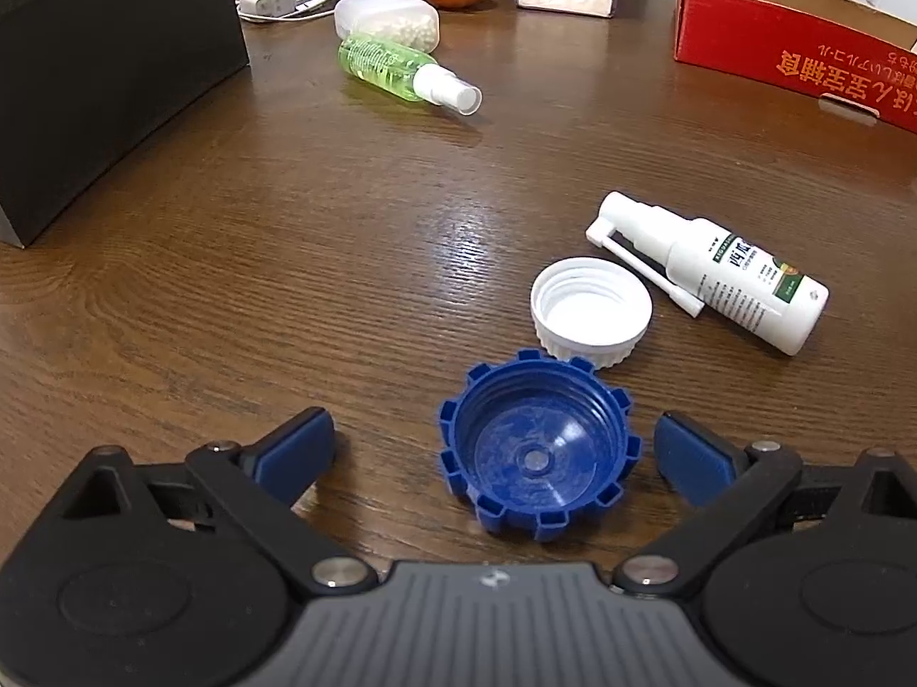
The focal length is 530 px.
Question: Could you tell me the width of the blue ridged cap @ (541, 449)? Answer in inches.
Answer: 2.0 inches

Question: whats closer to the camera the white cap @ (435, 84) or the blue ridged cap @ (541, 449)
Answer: the blue ridged cap

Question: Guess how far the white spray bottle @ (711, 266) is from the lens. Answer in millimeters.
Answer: 180 millimeters

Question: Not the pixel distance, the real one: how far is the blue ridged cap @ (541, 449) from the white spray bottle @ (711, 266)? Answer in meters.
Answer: 0.090 meters

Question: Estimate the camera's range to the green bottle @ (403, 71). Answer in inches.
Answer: 11.9 inches

